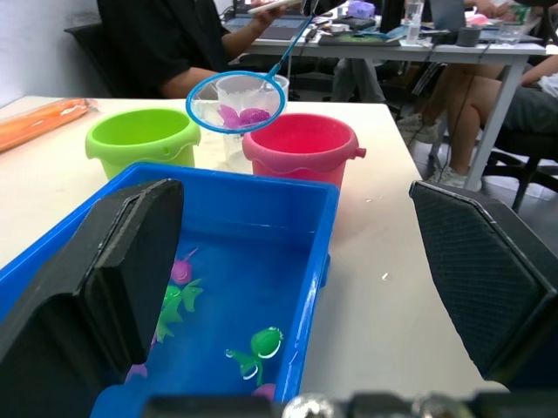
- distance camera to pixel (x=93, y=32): 0.824 metres
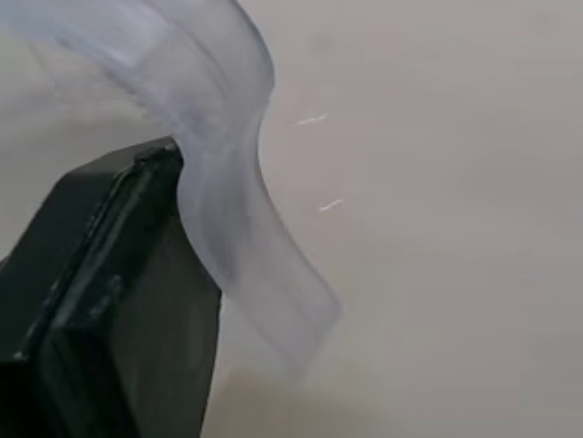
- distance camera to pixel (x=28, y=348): 0.060 metres
